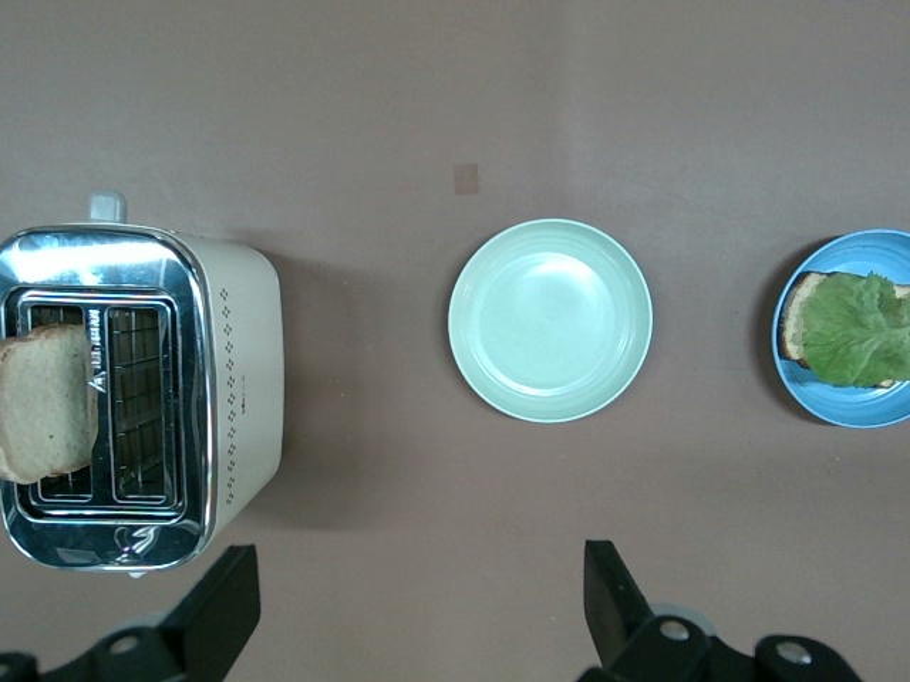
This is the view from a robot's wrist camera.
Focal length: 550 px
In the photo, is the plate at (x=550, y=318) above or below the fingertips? above
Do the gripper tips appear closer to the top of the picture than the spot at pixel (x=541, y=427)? no
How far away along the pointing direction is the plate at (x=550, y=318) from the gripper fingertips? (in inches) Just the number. 15.6
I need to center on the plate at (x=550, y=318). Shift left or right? right
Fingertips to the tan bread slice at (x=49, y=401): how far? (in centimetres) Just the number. 33.9
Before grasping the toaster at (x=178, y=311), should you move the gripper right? no
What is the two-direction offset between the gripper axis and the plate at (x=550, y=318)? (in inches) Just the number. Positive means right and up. 4.0, 2.2
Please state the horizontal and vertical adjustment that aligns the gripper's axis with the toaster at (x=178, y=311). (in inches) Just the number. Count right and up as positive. -7.2, 2.7
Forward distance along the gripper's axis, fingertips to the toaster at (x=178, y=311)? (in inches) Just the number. 8.5
